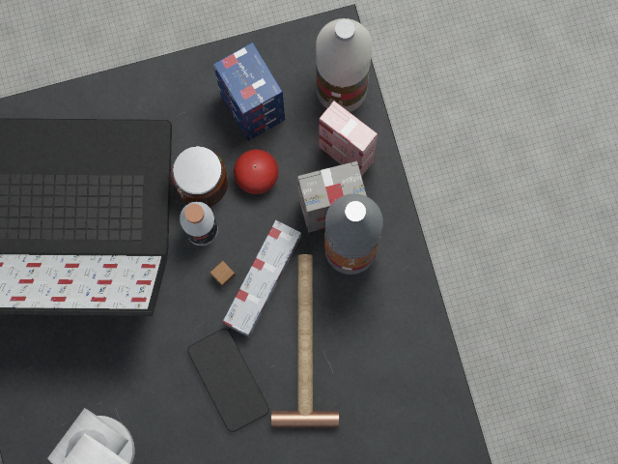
(1) distance from camera to the box located at <326, 191> in metres?
Solution: 2.18
(2) Taking 6 m as the threshold, is the point at <424, 456> beyond it from the camera? Reply YES or NO.
Solution: NO
(3) Calculate the distance from the box located at <326, 191> to the laptop located at <83, 216>. I need it in metres.
Solution: 0.44
(4) Has the bottle located at <199, 223> got more than 1 m of space between it and the camera? Reply YES or NO.
Solution: YES
(5) 3.1 m: is the point at <119, 89> farther than that from the camera? Reply YES or NO.
Solution: NO
